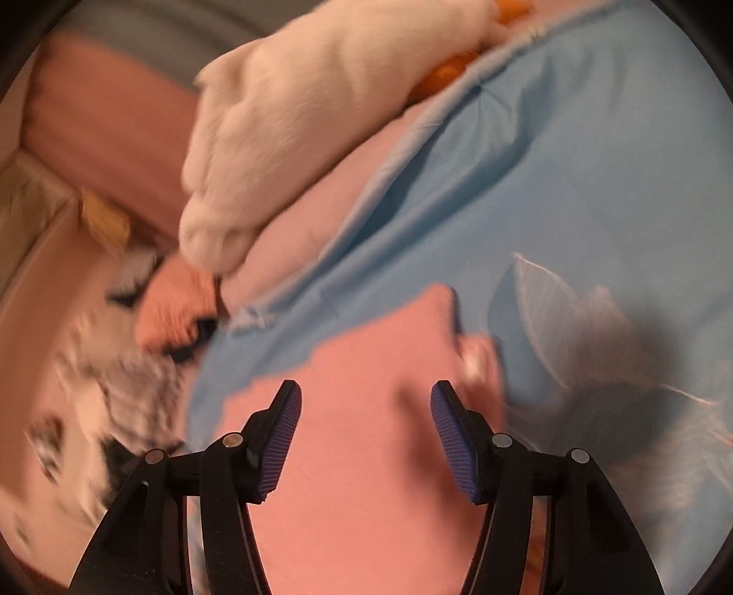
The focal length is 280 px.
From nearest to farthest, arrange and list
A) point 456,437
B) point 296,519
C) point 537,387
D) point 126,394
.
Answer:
point 456,437 < point 537,387 < point 296,519 < point 126,394

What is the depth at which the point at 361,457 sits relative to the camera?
0.181m

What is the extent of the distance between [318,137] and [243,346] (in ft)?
1.117

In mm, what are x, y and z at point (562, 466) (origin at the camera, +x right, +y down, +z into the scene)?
(61, 47, 60)

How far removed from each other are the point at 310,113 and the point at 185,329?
49.7 centimetres

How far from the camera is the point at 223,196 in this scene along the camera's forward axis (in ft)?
1.095

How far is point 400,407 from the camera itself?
0.587 feet

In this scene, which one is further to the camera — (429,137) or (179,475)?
(429,137)

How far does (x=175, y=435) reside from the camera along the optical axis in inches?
26.28

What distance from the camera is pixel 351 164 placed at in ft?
0.916

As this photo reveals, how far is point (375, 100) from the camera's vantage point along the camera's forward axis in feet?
0.845

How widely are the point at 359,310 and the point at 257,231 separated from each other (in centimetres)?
29.3

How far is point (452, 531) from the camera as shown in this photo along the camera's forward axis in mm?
113

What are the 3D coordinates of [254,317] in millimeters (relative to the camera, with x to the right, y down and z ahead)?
(-166, 6, 418)

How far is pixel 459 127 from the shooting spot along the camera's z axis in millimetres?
194

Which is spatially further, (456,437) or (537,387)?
(537,387)

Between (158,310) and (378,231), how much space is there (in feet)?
1.817
